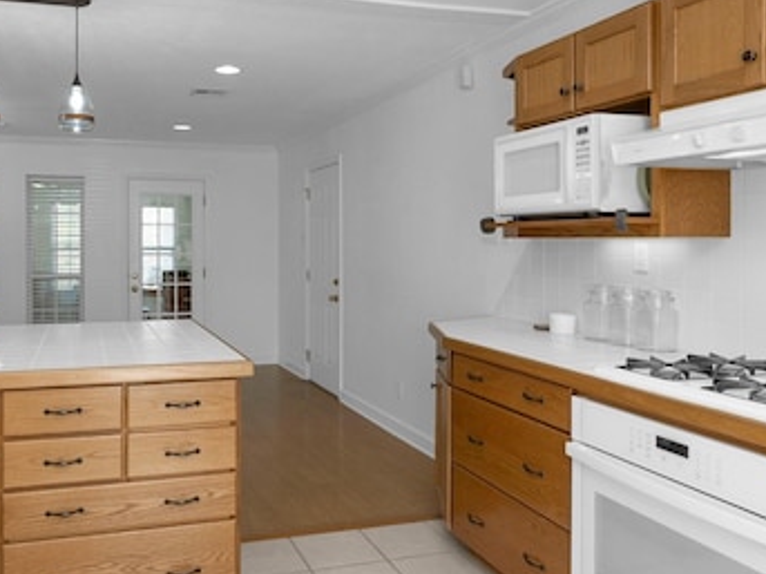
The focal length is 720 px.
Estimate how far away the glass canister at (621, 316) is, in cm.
284.0
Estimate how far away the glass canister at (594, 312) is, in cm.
294.9
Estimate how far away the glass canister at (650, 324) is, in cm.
269.5
